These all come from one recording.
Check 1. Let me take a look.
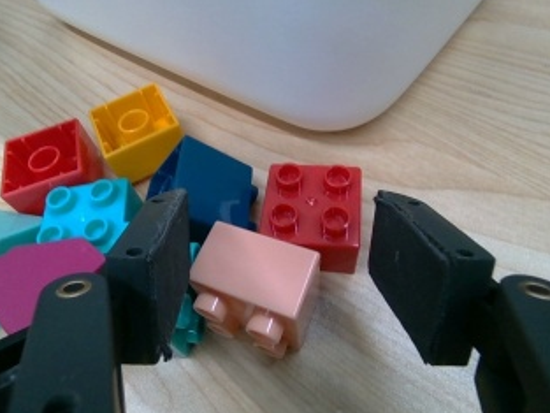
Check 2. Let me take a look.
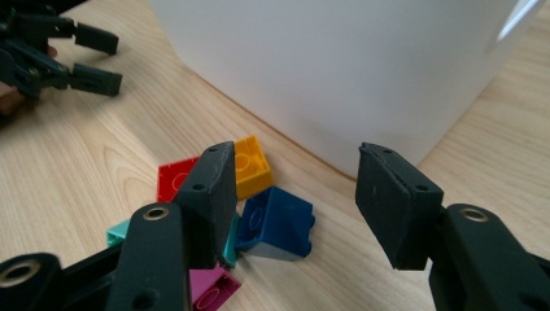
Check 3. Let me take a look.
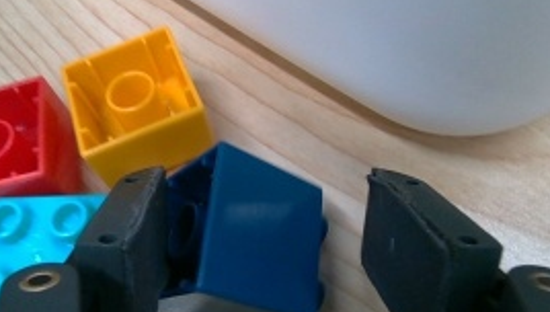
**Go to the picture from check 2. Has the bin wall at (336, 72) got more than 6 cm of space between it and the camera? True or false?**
true

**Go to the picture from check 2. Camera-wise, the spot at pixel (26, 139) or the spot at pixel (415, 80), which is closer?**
In the comparison between the spot at pixel (26, 139) and the spot at pixel (415, 80), the closer to the camera is the spot at pixel (415, 80).

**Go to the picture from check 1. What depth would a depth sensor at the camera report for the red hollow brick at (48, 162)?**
From the lens, the red hollow brick at (48, 162) is about 15.2 cm away.

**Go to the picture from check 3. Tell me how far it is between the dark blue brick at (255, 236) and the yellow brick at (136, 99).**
distance from the dark blue brick at (255, 236) to the yellow brick at (136, 99) is roughly 5.3 cm

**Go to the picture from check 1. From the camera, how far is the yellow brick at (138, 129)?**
The camera is separated from the yellow brick at (138, 129) by 15.0 cm.

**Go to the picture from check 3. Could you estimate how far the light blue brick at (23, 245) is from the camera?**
The light blue brick at (23, 245) is at a depth of 9.5 cm.

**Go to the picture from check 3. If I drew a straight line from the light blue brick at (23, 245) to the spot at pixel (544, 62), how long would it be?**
The light blue brick at (23, 245) and the spot at pixel (544, 62) sit about 11.3 cm from each other.

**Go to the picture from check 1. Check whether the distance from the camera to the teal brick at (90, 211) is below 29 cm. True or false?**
true

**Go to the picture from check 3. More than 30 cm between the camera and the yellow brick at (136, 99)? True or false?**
false

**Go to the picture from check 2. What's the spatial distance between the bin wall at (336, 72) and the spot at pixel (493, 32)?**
A string stretched from the bin wall at (336, 72) to the spot at pixel (493, 32) would measure 5.5 cm.

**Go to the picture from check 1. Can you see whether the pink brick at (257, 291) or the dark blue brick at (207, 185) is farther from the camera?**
Of the pink brick at (257, 291) and the dark blue brick at (207, 185), the one farther from the camera is the dark blue brick.

